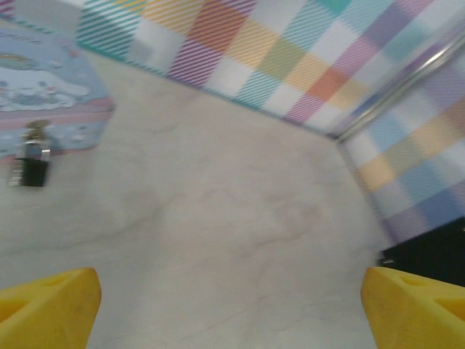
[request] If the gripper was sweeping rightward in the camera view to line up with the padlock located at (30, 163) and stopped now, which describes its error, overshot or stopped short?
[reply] Overshot.
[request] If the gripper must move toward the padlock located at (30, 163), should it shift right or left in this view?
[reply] Left.
